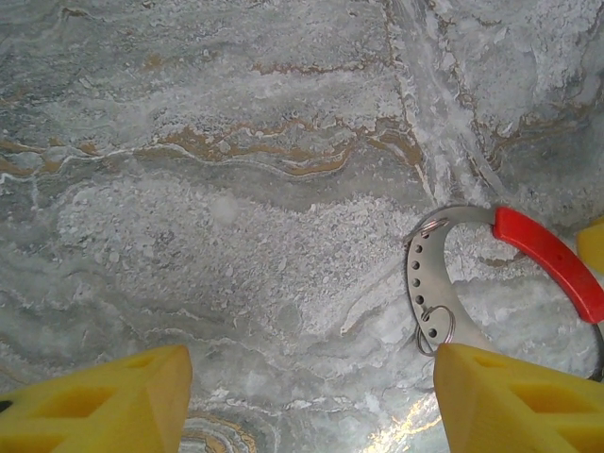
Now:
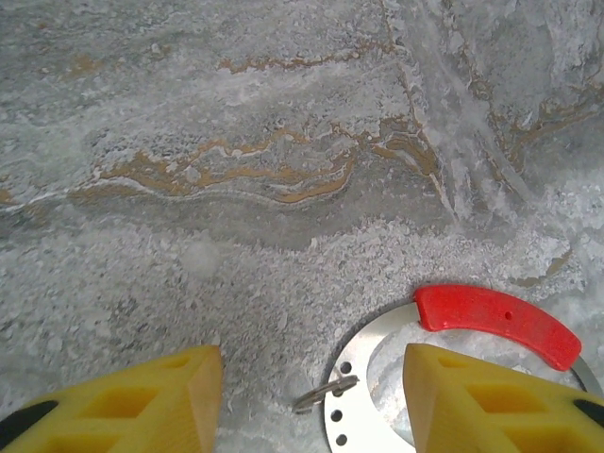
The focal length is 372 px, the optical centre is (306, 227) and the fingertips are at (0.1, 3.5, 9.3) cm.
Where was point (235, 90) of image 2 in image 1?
[262, 87]
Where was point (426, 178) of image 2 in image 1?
[411, 168]
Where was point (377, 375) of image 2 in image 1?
[355, 318]
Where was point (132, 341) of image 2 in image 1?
[168, 262]
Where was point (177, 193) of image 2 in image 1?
[212, 159]
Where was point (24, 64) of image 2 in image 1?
[113, 59]
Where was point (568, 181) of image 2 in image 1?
[542, 183]
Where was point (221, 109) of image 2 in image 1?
[250, 100]
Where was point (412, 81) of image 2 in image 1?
[407, 90]
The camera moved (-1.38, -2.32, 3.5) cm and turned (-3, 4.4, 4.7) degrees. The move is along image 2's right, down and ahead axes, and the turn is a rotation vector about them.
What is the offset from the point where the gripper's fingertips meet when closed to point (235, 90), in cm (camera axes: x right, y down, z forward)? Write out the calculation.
Same point in image 1: (262, 87)
Lens distortion: small
With the camera's turn undone = (262, 87) rotated by (3, -4.4, -4.7) degrees = (219, 68)
Shift in y = 68 - 90 = -22 px
Pixels from centre = 68 - 227 = -159 px
Depth = (focal length × move down - pixels from centre × move ahead) / shift = (372 × (-2.32) - (-159) × 3.5) / (-22) = (-863.04 - (-556.5)) / (-22) = -306.54 / (-22) = 13.9 cm
Right of the camera = (x - centre x) × depth / focal length = (235 - 306) × 13.9 / 372 = -2.7 cm
Down from the camera = (y - centre y) × depth / focal length = (90 - 227) × 13.9 / 372 = -5.1 cm
Offset = (right, down, depth) - fingertips = (-2.7, -5.1, 13.9) - (0.1, 3.5, 9.3) = (-2.8, -8.6, 4.6) cm
If I closed now, would that point be between the fingertips? no
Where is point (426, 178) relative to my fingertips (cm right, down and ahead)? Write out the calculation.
Same point in image 1: (411, 168)
Lens distortion: small
With the camera's turn undone = (411, 168) rotated by (3, -4.4, -4.7) degrees = (376, 142)
Shift in x = 376 - 426 = -50 px
Pixels from centre = 376 - 306 = 70 px
Depth = (focal length × move right - pixels from centre × move ahead) / shift = (372 × (-1.38) - 70 × 3.5) / (-50) = (-513.36 - 245) / (-50) = -758.36 / (-50) = 15.2 cm
Right of the camera = (x - centre x) × depth / focal length = (426 - 306) × 15.2 / 372 = 4.9 cm
Down from the camera = (y - centre y) × depth / focal length = (178 - 227) × 15.2 / 372 = -2.0 cm
Offset = (right, down, depth) - fingertips = (4.9, -2.0, 15.2) - (0.1, 3.5, 9.3) = (4.8, -5.5, 5.9) cm
If I closed now, would that point be between the fingertips? no
